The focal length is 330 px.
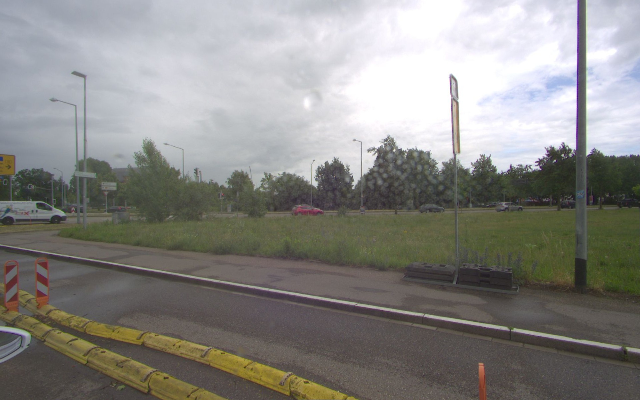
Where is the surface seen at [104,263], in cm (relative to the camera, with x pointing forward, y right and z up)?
(875, -577, -148)

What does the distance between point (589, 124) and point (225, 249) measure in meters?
8.60

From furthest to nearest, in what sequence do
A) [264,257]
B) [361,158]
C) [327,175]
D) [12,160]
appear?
[327,175], [361,158], [12,160], [264,257]

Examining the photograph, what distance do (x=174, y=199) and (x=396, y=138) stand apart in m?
31.9

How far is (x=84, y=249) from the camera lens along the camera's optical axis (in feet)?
36.6

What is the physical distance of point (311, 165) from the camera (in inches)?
2692

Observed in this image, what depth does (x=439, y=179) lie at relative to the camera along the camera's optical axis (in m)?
70.7

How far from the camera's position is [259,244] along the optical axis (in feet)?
31.2

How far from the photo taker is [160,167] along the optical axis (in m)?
24.4

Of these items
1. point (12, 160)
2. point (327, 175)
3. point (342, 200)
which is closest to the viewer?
point (12, 160)

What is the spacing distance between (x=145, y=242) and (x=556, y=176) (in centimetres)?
5797

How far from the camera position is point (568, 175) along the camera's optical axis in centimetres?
5129

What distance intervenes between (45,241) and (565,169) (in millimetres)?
62374

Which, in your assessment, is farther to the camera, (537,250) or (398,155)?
(398,155)

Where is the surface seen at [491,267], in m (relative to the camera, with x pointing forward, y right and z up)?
(6.14, 3.20, -1.12)

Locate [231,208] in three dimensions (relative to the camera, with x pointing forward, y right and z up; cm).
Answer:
(6915, -1877, -43)

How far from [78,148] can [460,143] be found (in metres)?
31.4

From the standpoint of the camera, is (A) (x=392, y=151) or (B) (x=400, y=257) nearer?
(B) (x=400, y=257)

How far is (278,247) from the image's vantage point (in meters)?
9.19

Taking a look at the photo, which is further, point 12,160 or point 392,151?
point 392,151

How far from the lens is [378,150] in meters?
46.3

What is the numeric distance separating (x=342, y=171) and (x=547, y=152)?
1402 inches

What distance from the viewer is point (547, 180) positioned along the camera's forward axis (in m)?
53.0
